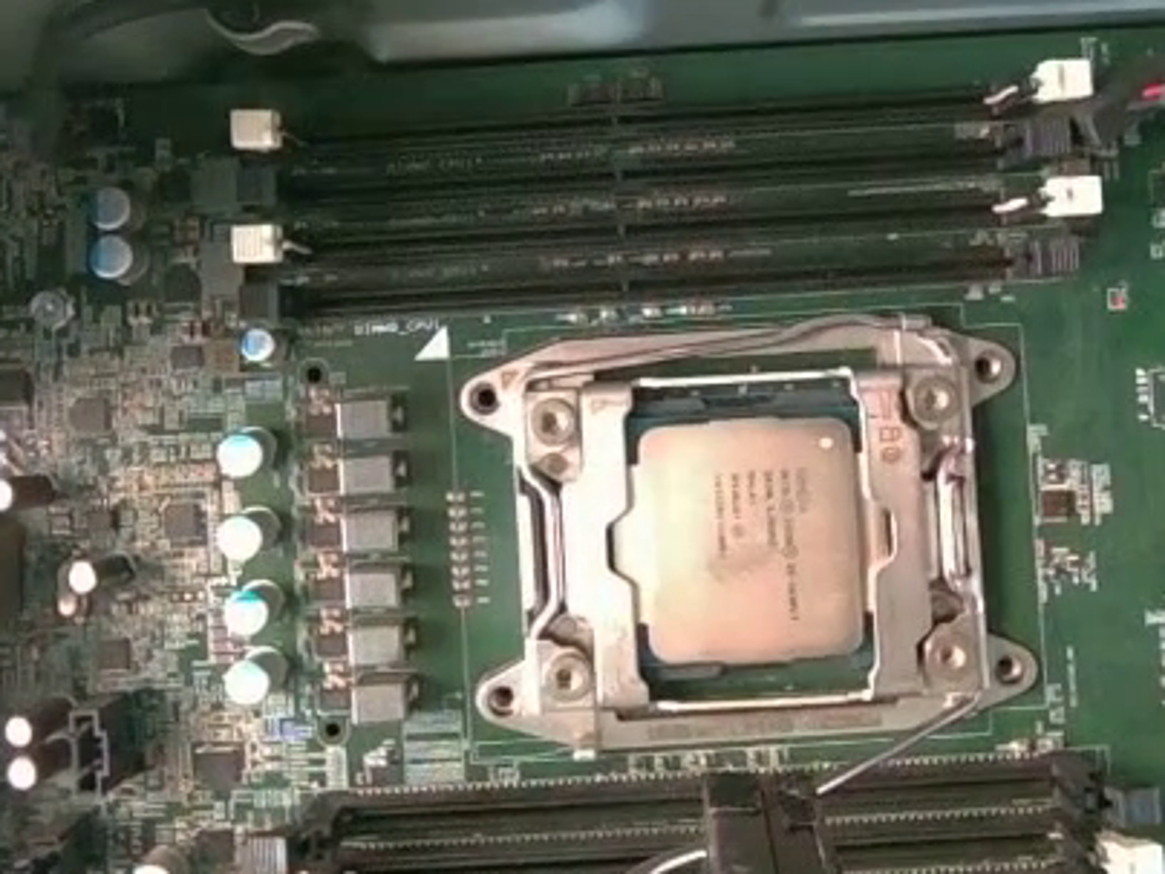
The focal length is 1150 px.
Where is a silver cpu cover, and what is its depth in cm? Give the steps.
Location: (768, 535)
Edges: (524, 548), (976, 518)
Span in the image = √((976 - 524)² + (548 - 518)²) = 453 px
Actual span ≈ 8.2 cm
Depth = focal length × actual span / span in the image = 1150 × 8.2 / 453 = 20.8 cm
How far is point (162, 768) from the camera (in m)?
0.212
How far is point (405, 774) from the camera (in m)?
0.211
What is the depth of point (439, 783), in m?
0.211
